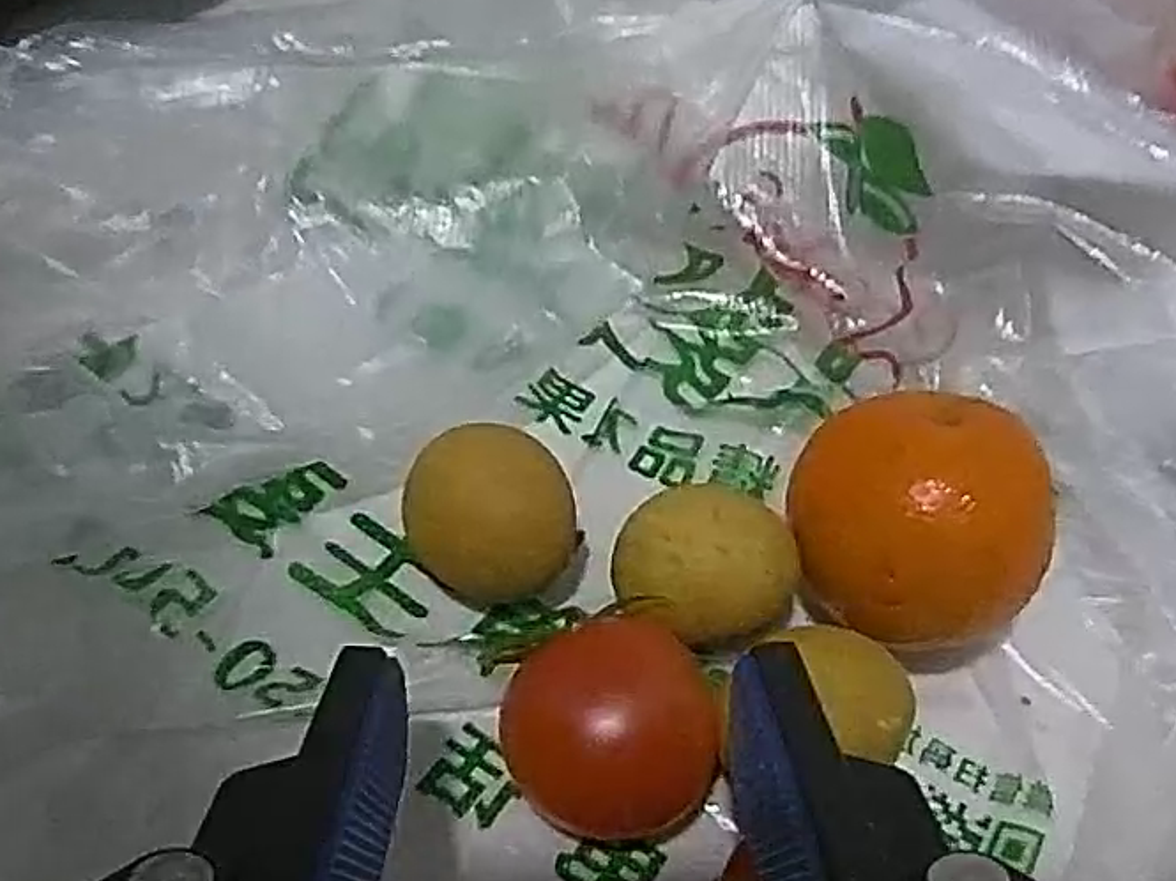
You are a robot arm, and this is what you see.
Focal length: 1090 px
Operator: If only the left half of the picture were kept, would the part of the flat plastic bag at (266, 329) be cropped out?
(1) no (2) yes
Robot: 1
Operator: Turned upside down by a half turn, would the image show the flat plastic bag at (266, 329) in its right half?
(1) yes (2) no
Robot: 1
